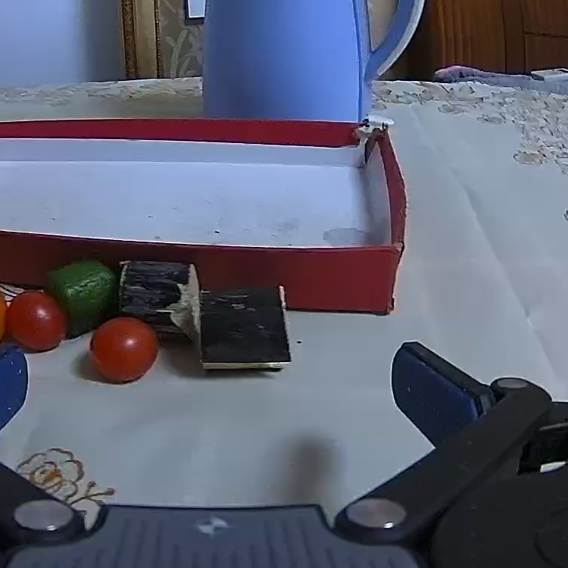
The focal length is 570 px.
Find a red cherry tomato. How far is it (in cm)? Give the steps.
Position in the image: (122, 345)
Edges: (95, 363), (154, 334)
Size in pixels = sqrt((154 - 95)^2 + (363 - 334)^2) = 66 px
True size: about 2.6 cm
Depth = focal length * true size / size in pixels = 570 * 2.6 / 66 = 22.5 cm
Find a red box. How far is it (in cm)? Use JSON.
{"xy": [307, 202], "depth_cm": 36.7}
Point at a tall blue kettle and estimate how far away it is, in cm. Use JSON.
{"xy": [285, 14], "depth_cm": 43.8}
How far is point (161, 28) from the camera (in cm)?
108.2
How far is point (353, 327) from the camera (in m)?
0.25
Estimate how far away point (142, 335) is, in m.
0.22
